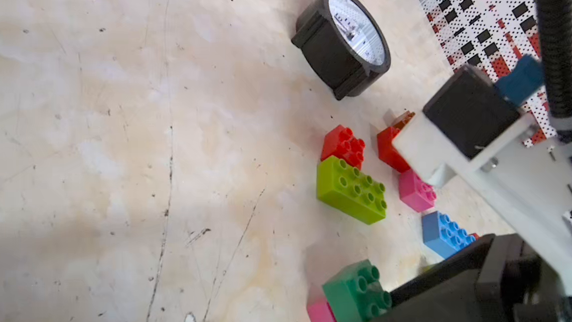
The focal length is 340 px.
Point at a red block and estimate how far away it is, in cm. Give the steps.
Location: (341, 145)
Endpoints: (324, 141), (363, 150)
Size in pixels = √((363 − 324)² + (150 − 141)²) = 40 px
Physical size ≈ 3.6 cm
Depth = focal length × physical size / size in pixels = 340 × 3.6 / 40 = 30.6 cm
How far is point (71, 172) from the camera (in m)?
0.17
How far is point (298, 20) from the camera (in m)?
0.36
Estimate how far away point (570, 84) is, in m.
0.13
